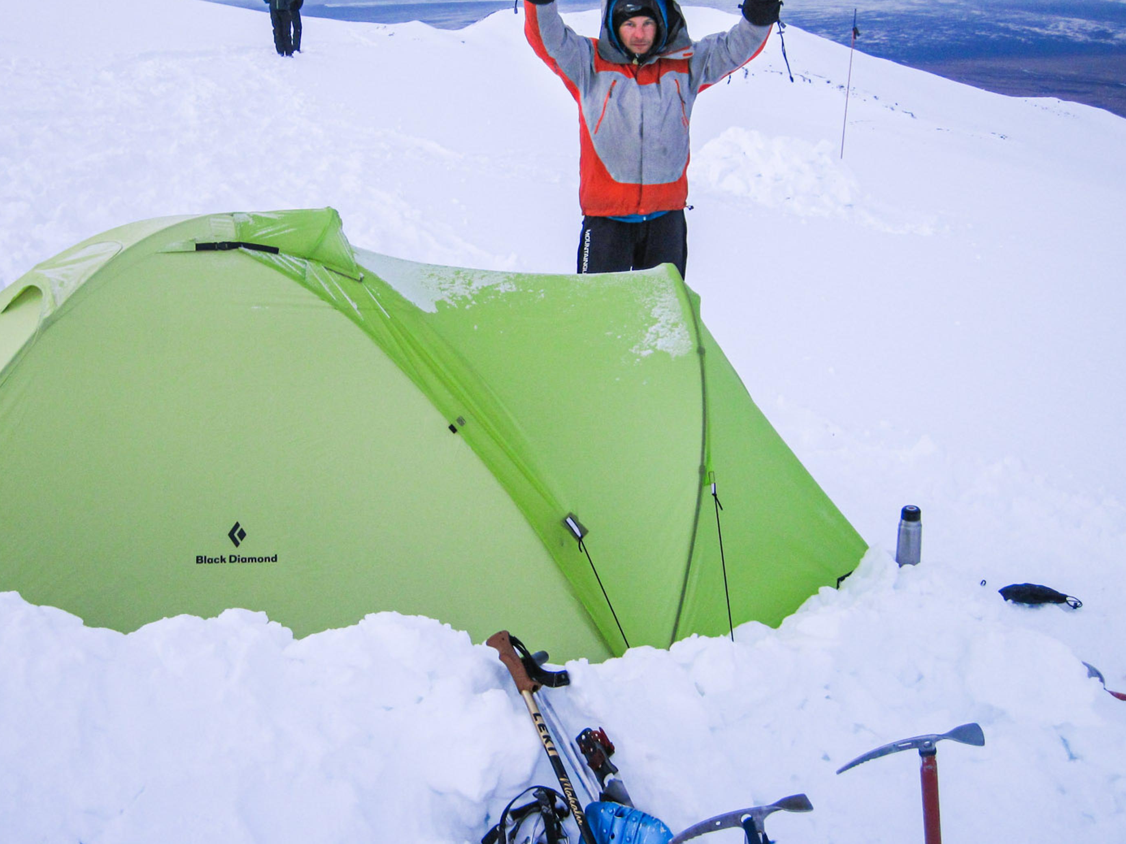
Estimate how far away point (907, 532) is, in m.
3.650
